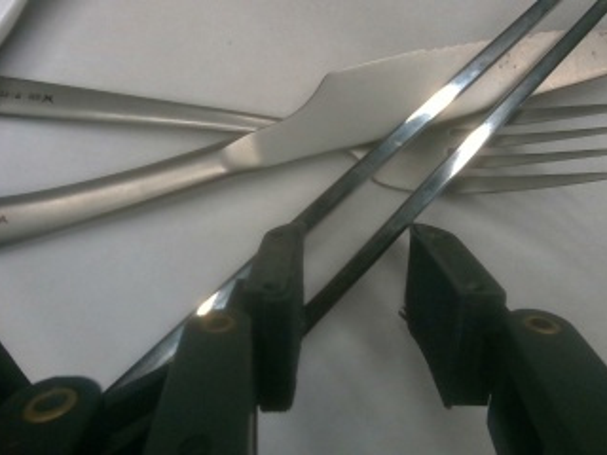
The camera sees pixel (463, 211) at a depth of 115 mm.
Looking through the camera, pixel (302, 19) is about 127 mm away.
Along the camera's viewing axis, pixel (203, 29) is 131 mm out.
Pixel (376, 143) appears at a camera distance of 117 mm.
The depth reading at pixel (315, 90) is 117 mm.
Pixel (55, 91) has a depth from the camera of 130 mm.
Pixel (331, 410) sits 113 mm from the camera.
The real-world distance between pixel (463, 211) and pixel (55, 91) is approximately 129 mm.
